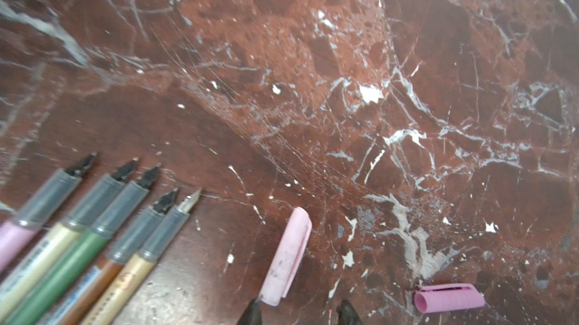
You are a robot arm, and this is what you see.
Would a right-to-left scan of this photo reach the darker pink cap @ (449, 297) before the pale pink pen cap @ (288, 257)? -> yes
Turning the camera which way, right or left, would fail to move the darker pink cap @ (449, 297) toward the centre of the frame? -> left
